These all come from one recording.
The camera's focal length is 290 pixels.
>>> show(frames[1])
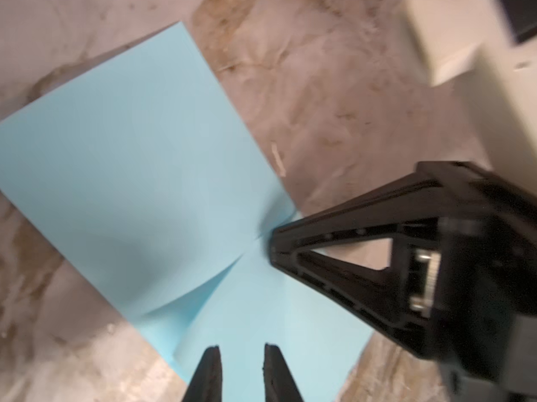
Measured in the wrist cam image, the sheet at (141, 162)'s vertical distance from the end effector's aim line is 4.5 cm up.
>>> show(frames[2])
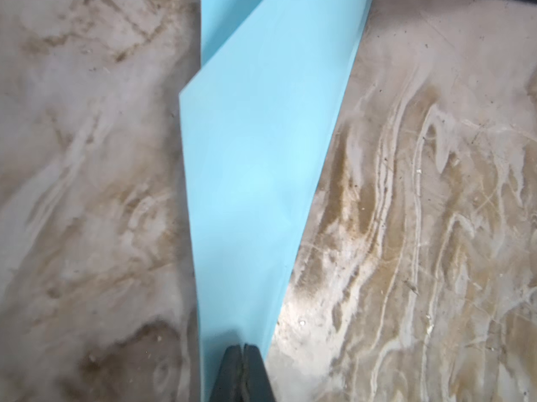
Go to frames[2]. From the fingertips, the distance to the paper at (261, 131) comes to 7.4 cm.
